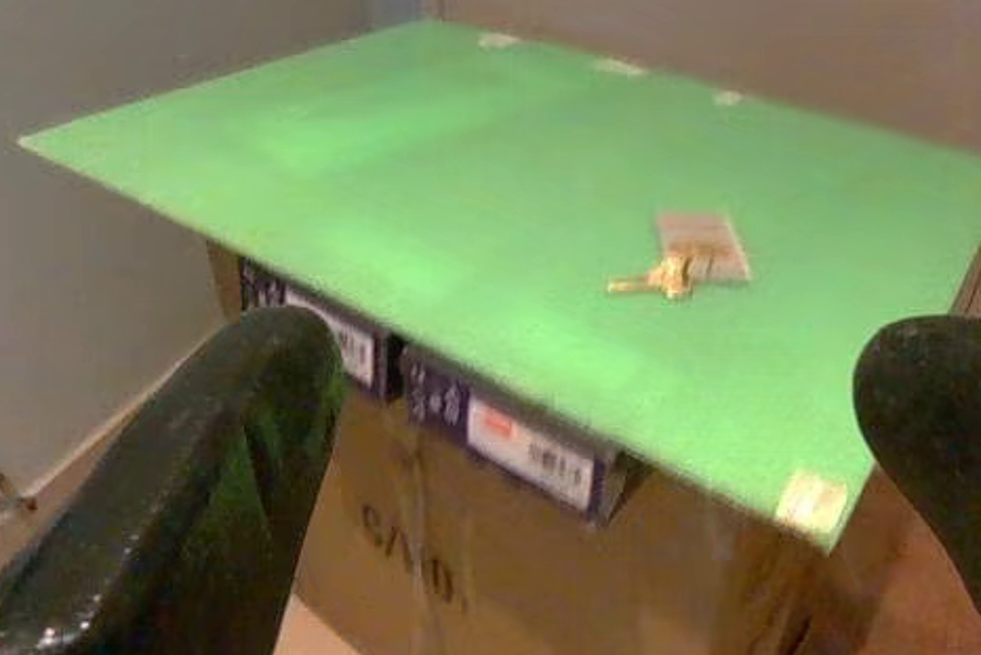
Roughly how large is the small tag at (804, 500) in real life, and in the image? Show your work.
True size ≈ 2.4 cm
Edges: (783, 492), (840, 514)
Size in the image = √((840 − 783)² + (514 − 492)²) = 61 px
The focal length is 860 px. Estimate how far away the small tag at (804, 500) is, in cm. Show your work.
Depth = focal length × true size ÷ size in the image = 860 × 2.4 ÷ 61 = 33.8 cm
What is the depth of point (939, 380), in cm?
8.5
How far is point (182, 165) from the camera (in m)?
0.593
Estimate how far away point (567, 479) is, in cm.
39.8
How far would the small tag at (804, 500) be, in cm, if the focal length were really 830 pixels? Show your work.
Depth = focal length × true size ÷ size in the image = 830 × 2.4 ÷ 61 = 32.7 cm
